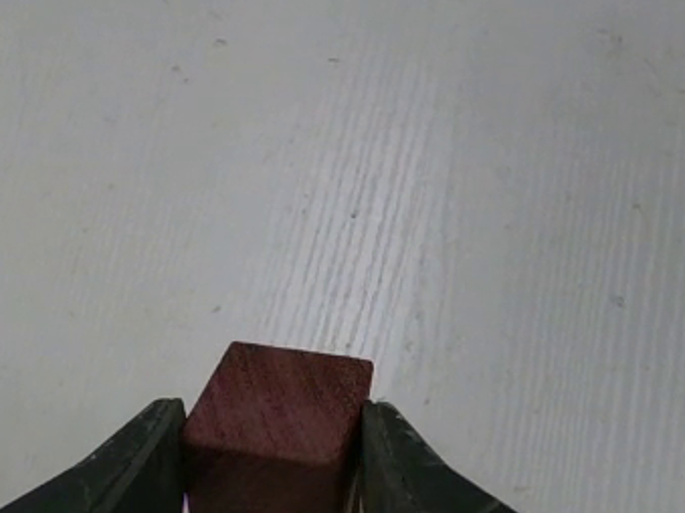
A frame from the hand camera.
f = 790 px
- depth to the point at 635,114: 0.273 metres
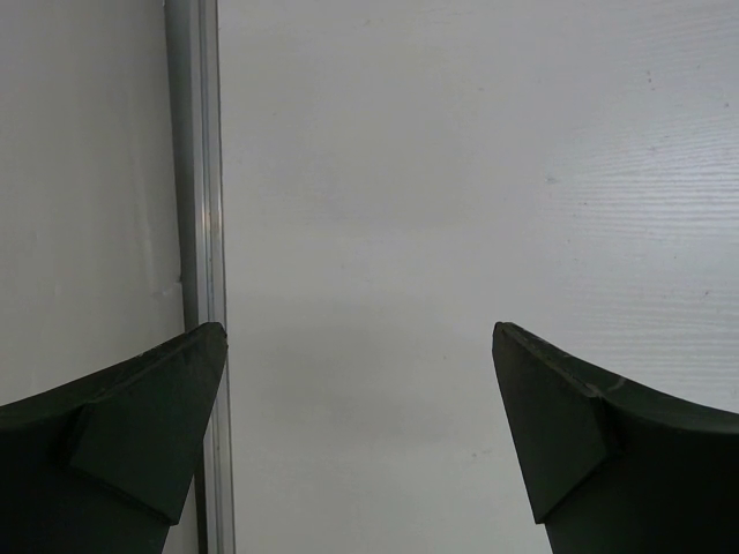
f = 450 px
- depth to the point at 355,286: 0.338 metres
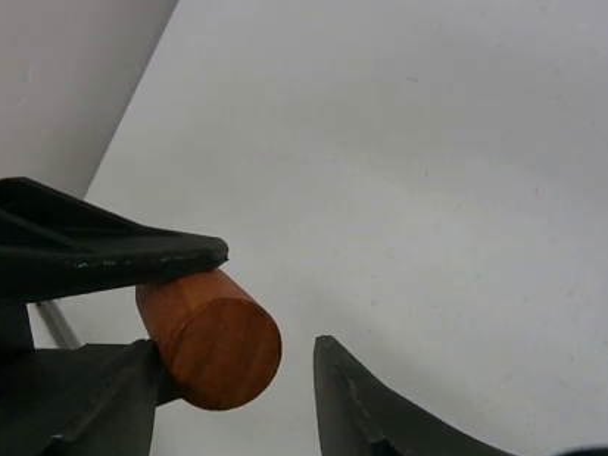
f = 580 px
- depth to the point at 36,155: 0.788 metres
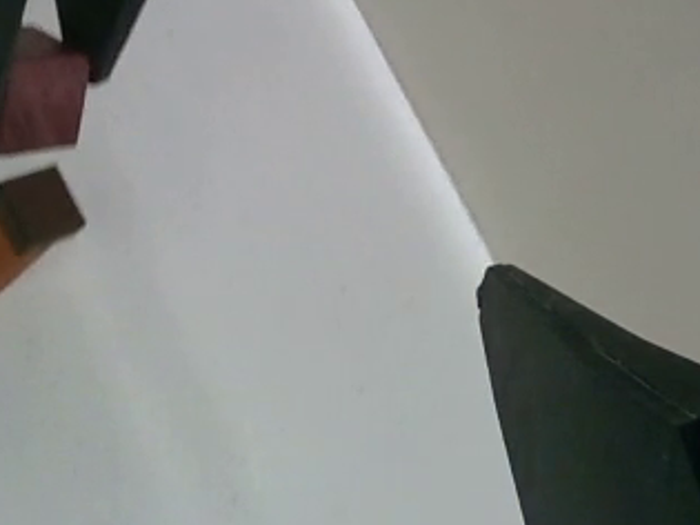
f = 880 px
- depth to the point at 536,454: 0.127 metres
